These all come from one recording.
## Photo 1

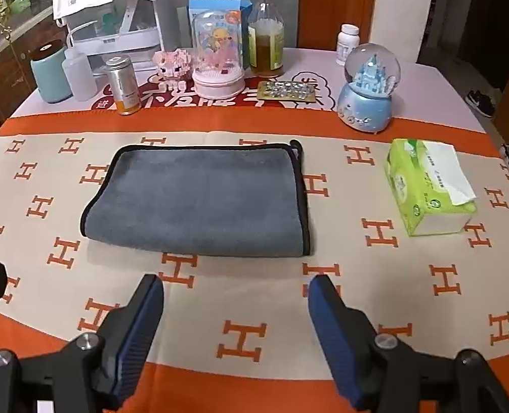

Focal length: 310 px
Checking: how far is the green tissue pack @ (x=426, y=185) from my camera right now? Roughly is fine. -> About 36 centimetres.
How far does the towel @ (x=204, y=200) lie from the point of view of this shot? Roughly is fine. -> About 42 centimetres.
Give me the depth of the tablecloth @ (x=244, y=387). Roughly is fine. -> About 28 centimetres.
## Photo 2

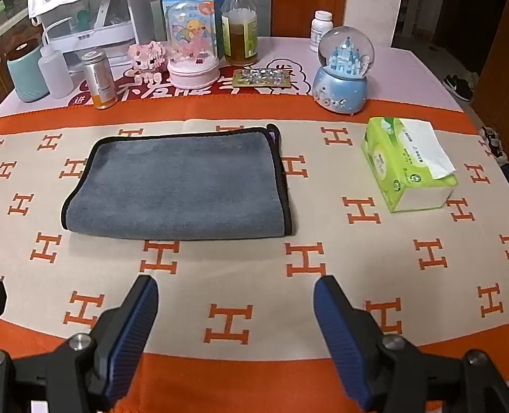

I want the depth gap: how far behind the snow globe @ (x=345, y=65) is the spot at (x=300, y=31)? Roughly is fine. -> About 27 centimetres.
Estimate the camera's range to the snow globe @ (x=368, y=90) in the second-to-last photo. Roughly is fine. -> About 48 centimetres.
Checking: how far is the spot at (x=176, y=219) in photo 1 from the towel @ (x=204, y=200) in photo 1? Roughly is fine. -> About 5 centimetres.
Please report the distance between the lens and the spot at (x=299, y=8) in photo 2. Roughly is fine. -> About 69 centimetres.
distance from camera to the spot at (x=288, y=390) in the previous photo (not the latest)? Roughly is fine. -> About 28 centimetres.
